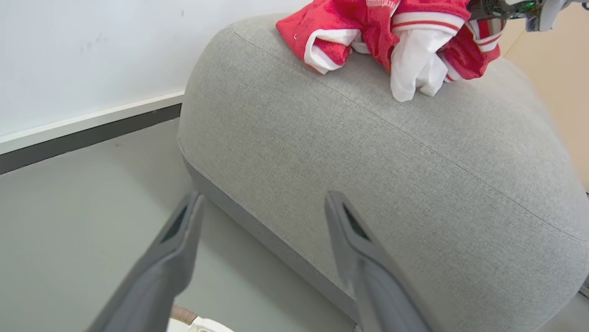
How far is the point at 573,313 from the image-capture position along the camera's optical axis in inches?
29.73

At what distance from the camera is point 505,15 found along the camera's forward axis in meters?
0.32

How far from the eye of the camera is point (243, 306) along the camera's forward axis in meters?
0.45

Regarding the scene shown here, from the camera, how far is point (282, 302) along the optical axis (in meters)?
0.48

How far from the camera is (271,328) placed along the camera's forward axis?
0.44 m

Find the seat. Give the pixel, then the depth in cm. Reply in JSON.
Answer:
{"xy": [385, 176], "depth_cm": 34.2}

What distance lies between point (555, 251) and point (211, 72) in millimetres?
443

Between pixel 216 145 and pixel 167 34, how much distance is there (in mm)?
319

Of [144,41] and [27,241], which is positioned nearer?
[27,241]

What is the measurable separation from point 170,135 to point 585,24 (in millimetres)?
1321

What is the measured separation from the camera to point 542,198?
0.33 m

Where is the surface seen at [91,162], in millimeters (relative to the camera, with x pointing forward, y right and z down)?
(539, -397, -7)

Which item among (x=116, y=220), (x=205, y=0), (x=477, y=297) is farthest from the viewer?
(x=205, y=0)

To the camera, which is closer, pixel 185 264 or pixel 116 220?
pixel 185 264

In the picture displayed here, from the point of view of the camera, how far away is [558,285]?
0.32 m

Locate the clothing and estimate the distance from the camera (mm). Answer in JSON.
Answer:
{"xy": [398, 10], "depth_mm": 341}

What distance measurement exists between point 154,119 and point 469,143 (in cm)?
62.7

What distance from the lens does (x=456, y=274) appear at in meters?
0.33

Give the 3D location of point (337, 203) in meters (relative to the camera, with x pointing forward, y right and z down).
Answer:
(0.099, 0.014, 0.012)
